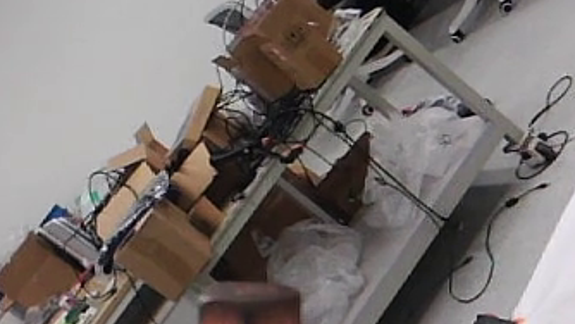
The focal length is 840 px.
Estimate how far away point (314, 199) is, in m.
3.21
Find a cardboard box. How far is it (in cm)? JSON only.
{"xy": [167, 250], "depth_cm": 240.6}
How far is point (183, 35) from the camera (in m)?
4.08
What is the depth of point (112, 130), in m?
3.95
